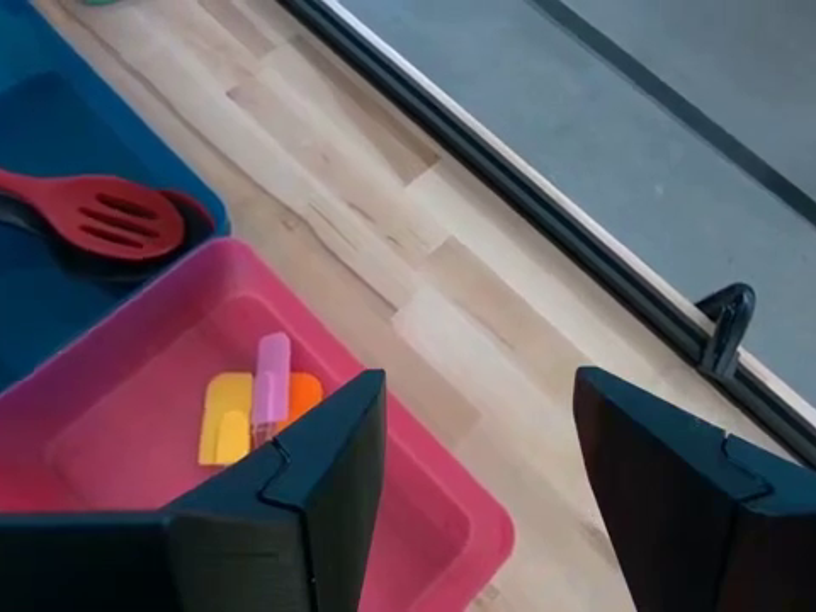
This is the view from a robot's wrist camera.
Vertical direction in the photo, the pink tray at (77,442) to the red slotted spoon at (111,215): up.
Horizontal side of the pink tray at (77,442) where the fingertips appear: right
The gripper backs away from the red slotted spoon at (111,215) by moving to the right.
